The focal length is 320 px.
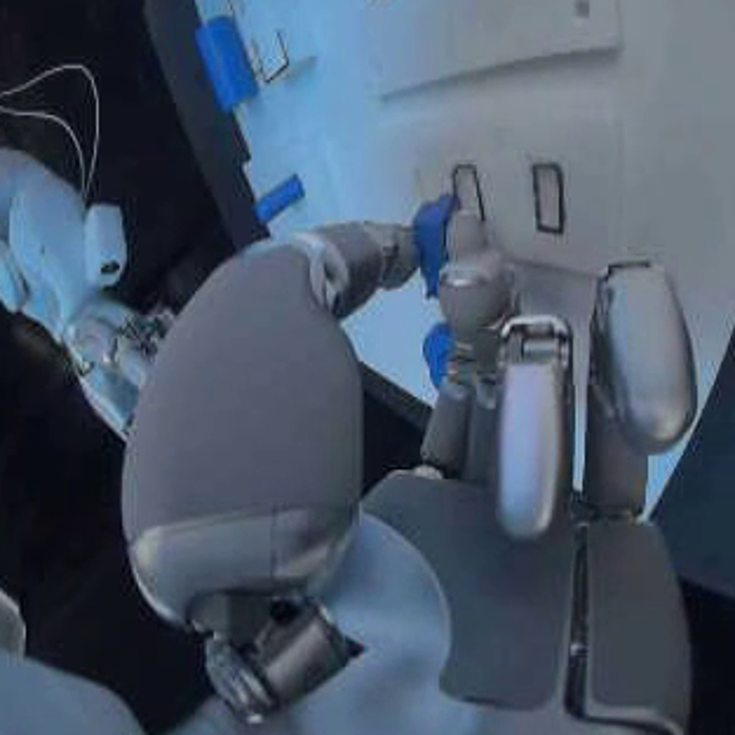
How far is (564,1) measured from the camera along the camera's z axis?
0.055 m

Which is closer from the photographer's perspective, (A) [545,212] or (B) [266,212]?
(A) [545,212]

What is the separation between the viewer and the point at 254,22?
0.146 m

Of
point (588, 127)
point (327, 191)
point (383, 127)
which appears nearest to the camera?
point (588, 127)

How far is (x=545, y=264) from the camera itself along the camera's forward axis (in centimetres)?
12.0

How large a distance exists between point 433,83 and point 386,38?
1.09 inches

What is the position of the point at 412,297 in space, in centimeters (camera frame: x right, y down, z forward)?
(3.2, -4.0, 22.3)

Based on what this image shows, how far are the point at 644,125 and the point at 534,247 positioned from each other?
0.203ft

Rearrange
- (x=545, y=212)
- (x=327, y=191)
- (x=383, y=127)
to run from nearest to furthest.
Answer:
(x=545, y=212) < (x=383, y=127) < (x=327, y=191)

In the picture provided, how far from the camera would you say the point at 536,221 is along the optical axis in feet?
0.365

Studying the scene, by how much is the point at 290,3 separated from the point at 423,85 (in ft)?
0.313

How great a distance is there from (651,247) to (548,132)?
5.3 centimetres

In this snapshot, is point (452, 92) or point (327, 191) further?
point (327, 191)

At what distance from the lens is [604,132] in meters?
0.073

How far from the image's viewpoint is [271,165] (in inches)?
10.21

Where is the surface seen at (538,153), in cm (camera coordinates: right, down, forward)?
(6.3, -6.2, 9.5)

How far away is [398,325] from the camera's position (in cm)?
26.5

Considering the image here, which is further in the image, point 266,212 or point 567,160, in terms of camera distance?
point 266,212

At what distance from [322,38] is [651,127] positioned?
0.166m

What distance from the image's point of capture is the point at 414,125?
0.131m

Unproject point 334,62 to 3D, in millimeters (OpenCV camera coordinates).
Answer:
(-22, -133, 141)

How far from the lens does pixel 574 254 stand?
0.350 feet

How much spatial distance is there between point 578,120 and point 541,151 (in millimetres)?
18
